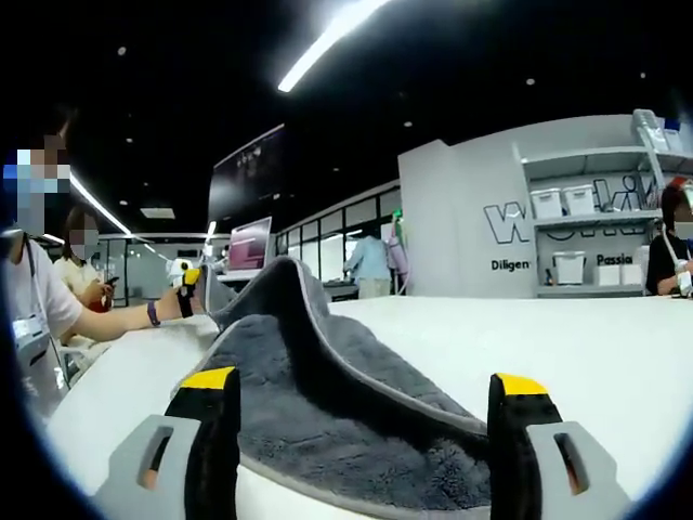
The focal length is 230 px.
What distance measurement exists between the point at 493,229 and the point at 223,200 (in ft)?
8.422

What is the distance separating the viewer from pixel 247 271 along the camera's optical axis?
2.984ft

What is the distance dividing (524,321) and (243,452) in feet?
1.856

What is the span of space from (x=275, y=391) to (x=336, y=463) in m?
0.109

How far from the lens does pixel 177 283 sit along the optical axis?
0.415 metres

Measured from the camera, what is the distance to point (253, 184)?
2.795 ft

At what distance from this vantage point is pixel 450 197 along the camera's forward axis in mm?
2564

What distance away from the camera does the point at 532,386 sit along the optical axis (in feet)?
0.229

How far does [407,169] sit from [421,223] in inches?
32.41

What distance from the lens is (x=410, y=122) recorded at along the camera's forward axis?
2212 mm

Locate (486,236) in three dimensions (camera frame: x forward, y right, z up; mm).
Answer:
(2346, 1451, 401)

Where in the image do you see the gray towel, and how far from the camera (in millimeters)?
[325, 390], 181 millimeters

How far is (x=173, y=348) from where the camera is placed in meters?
0.297

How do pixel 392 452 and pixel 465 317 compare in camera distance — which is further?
pixel 465 317

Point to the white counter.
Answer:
(563,342)

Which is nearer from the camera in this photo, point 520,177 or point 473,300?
point 473,300

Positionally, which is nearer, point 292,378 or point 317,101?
point 292,378

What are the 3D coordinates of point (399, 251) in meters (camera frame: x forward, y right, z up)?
(2.756, 0.467, 0.238)

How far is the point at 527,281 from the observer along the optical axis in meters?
2.003
